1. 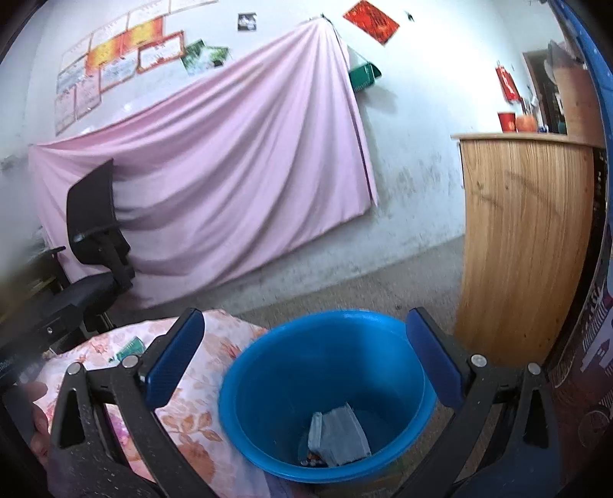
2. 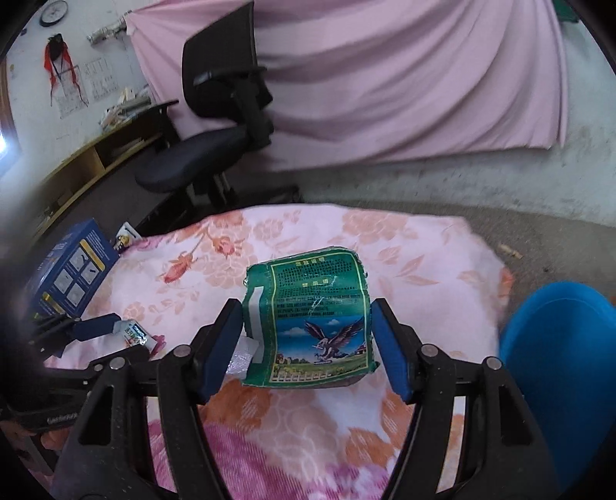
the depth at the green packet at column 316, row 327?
Approximately 110 mm
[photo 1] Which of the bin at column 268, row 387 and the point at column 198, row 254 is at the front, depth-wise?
The bin at column 268, row 387
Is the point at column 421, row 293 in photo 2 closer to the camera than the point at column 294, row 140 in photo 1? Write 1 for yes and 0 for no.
1
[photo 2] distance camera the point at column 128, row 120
Approximately 685 mm
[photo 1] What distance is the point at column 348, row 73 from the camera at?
Approximately 961 mm
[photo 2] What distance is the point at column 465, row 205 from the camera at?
Approximately 935 mm
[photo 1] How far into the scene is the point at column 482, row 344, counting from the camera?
Approximately 559 mm
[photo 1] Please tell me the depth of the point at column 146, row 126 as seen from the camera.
Approximately 828 mm
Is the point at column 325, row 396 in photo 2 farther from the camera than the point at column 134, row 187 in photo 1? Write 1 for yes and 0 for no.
0
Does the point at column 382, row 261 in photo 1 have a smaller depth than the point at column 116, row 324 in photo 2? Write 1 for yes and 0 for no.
0
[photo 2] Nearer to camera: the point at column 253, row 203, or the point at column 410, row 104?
The point at column 410, row 104
